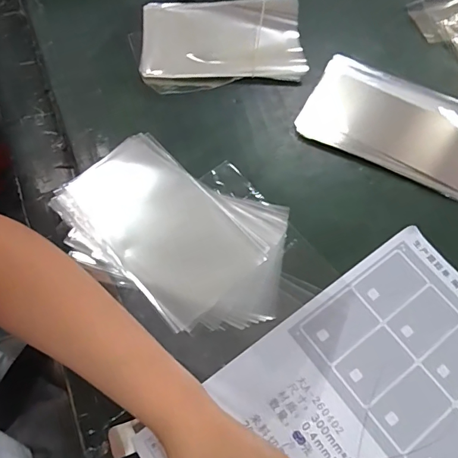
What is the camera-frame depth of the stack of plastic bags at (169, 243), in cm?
37.1
